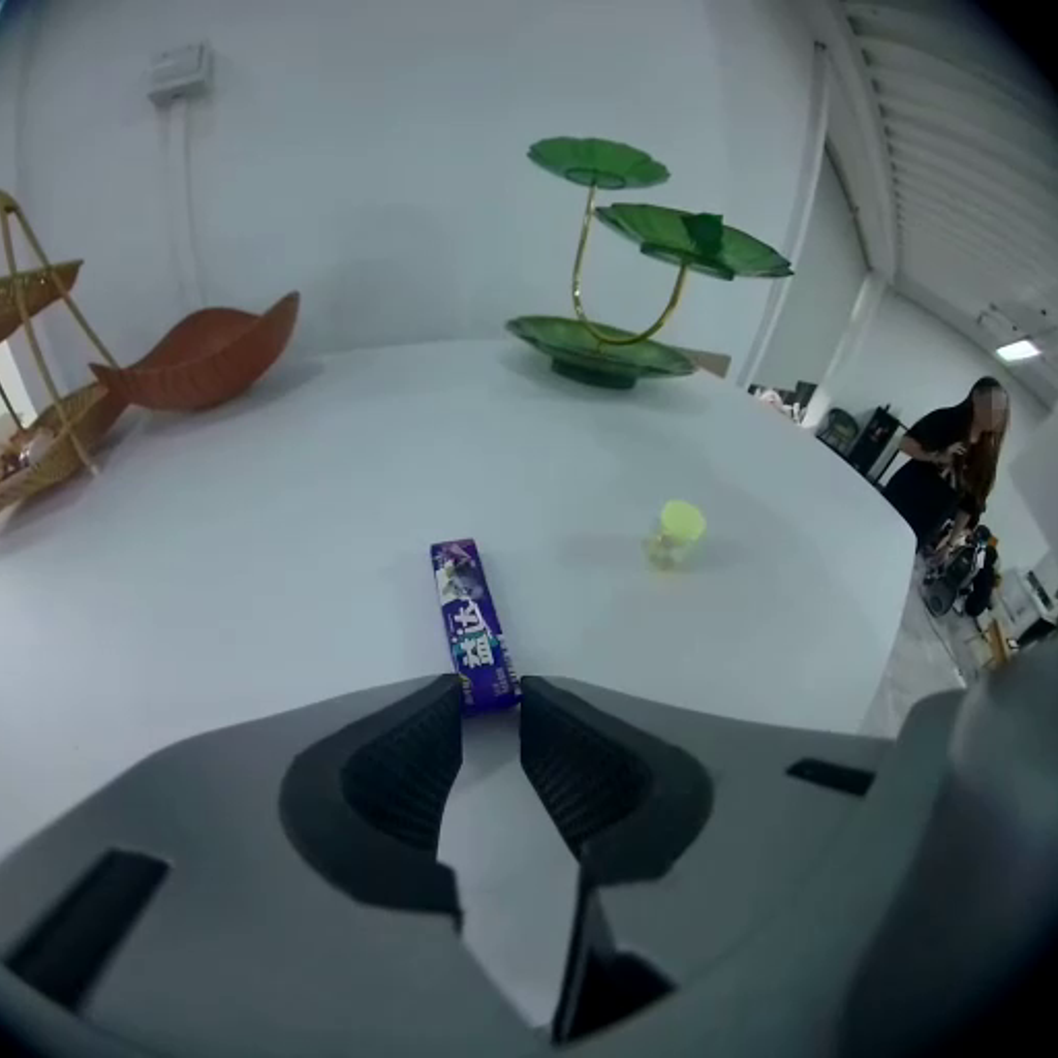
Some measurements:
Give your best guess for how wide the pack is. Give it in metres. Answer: 0.019 metres
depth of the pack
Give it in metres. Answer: 0.117 metres
